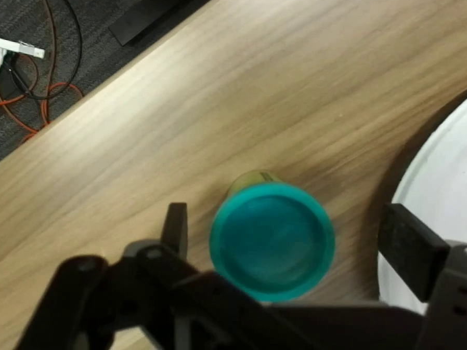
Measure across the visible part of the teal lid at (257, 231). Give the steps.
True size ≈ 5.2 cm
Opposite edges: (218, 209), (327, 272)
Size in pixels = sqrt((327 - 218)^2 + (272 - 209)^2) = 126 px
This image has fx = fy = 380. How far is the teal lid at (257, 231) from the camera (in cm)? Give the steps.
Distance from the camera = focal length * true size / size in pixels = 380 * 5.2 / 126 = 15.7 cm
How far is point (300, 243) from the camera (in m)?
0.158
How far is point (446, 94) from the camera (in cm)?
19.1
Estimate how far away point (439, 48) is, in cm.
18.7
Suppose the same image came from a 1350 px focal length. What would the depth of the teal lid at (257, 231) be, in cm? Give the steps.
Distance from the camera = focal length * true size / size in pixels = 1350 * 5.2 / 126 = 55.7 cm
